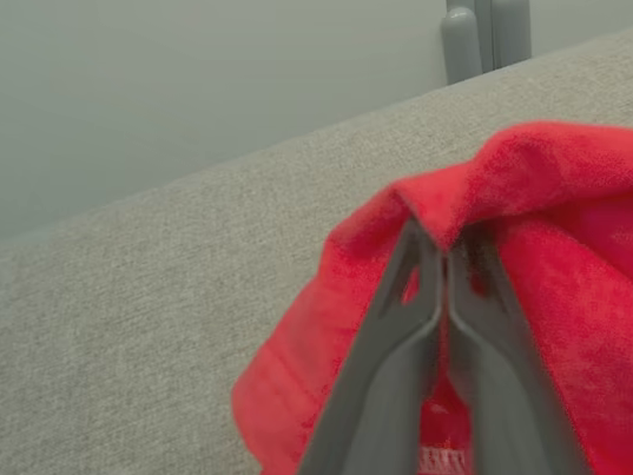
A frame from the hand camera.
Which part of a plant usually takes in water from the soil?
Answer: The roots usually take in water from the soil.
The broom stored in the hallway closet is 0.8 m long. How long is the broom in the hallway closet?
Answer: The broom is 0.8 m long.
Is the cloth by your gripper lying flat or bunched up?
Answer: The cloth is bunched up.
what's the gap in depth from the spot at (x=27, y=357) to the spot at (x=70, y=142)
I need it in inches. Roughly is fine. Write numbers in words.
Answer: thirteen inches
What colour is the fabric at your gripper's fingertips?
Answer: The fabric is bright red.
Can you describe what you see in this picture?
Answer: My gripper's dark fingers are at a crumpled piece of soft cloth, with a grey woven-textured surface and a plain pale backdrop behind it.
